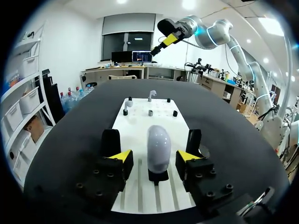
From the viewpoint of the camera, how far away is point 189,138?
135mm

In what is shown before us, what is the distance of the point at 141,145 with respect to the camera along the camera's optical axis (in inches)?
6.13

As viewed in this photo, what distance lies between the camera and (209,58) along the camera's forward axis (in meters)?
2.334

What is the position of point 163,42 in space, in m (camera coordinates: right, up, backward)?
(0.028, 0.208, -0.231)

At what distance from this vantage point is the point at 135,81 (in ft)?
1.838

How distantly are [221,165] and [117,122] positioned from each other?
220 millimetres

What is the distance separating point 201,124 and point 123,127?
18.7cm

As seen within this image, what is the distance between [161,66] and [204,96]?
86.09 inches

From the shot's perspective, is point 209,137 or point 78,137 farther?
point 209,137

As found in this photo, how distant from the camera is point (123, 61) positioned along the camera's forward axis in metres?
2.234

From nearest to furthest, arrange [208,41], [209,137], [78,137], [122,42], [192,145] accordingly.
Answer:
[192,145], [78,137], [209,137], [208,41], [122,42]

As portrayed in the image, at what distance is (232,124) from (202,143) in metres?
0.164

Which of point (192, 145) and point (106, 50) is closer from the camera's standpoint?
point (192, 145)

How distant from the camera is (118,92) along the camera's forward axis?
1.279 ft

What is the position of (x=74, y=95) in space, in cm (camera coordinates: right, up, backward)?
(-134.5, 30.6, -124.1)

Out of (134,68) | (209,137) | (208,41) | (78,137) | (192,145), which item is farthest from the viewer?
(134,68)

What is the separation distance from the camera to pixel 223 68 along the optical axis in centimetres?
244.0

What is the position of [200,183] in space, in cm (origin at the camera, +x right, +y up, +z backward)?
(3.5, -5.2, -5.4)

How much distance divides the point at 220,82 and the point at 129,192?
205.4 cm

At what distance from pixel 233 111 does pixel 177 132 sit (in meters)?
0.329

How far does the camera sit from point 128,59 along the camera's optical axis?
7.353ft

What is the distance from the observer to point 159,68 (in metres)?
2.554

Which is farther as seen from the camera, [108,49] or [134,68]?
[108,49]
